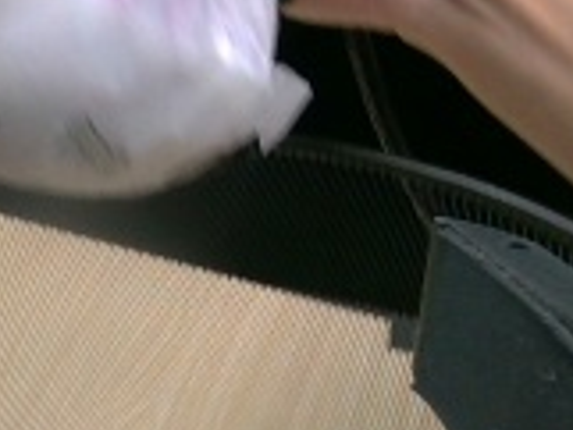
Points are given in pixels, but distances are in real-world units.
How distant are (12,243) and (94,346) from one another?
173 mm

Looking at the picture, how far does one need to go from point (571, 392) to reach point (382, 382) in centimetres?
55.4

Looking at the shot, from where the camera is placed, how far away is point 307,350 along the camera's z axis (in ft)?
2.101

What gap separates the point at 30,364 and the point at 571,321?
1.758 feet

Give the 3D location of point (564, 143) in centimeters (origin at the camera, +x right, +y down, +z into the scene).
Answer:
(10.1, -2.7, 32.2)

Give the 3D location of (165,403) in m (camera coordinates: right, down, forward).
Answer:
(-0.087, 0.136, 0.552)

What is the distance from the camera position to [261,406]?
57.0 centimetres

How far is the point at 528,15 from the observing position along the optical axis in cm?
30.5

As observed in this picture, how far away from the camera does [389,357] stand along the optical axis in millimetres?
650

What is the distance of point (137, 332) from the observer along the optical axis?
620mm

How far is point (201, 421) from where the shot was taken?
54.5 cm

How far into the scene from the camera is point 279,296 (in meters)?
0.703

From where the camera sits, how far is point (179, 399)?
0.560 metres

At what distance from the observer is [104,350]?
59.1cm

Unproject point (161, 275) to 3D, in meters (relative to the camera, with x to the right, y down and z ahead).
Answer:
(-0.114, 0.055, 0.700)
